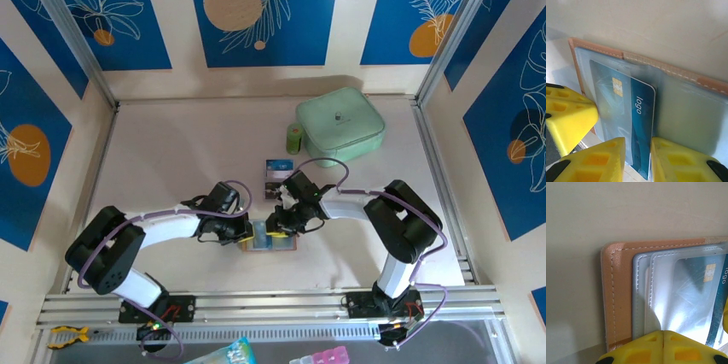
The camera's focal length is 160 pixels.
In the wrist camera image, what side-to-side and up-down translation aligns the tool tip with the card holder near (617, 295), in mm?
Left by 20 mm / up by 35 mm

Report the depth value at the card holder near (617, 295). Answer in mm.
70 mm

